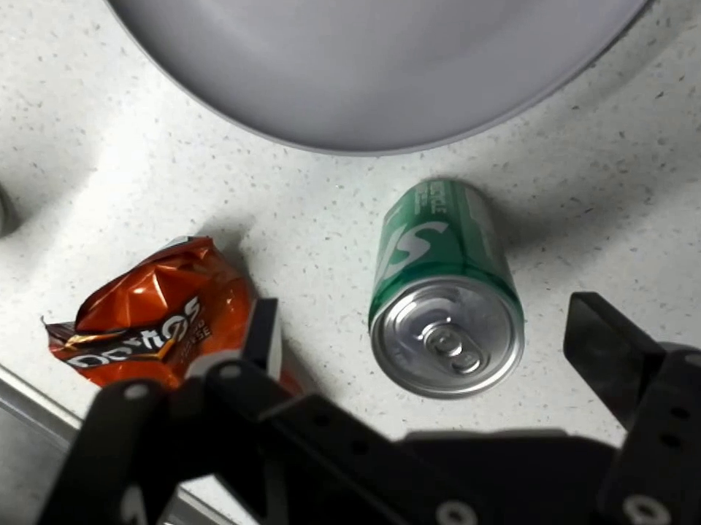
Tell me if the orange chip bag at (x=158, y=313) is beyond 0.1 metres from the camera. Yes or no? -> Yes
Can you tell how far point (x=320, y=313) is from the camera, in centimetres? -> 32.2 centimetres
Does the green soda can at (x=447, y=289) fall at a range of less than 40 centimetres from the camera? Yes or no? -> Yes
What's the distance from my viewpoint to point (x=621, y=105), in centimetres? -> 24.8 centimetres
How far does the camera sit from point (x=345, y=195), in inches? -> 11.2 inches
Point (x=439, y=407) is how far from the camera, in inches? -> 13.4 inches
